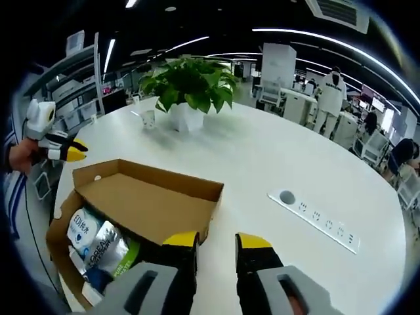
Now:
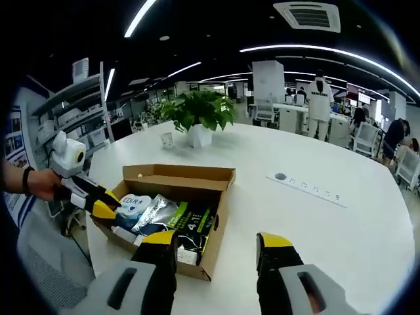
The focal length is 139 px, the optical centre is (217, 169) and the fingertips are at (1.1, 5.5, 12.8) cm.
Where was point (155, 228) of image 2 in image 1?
[99, 276]
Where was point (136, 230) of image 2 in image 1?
[83, 273]
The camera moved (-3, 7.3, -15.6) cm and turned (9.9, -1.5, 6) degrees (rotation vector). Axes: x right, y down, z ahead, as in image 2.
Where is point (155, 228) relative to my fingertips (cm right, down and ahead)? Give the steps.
Match in image 1: (99, 276)
Lens distortion: too large to triangulate
Depth by eye ≈ 22.6 cm
Right of the camera ≈ -11.6 cm
Down from the camera ≈ 11.1 cm
Offset = (right, down, depth) - fingertips = (-11.6, 11.1, 22.6) - (1.1, 5.5, 12.8) = (-12.7, 5.6, 9.8) cm
Is that point where the fingertips would close? no
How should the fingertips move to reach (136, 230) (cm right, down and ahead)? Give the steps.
Match in image 1: (83, 273)
Lens distortion: too large to triangulate
Depth by eye ≈ 21.6 cm
Right of the camera ≈ -15.4 cm
Down from the camera ≈ 11.8 cm
Offset = (right, down, depth) - fingertips = (-15.4, 11.8, 21.6) - (1.1, 5.5, 12.8) = (-16.5, 6.3, 8.8) cm
Is that point where the fingertips would close? no
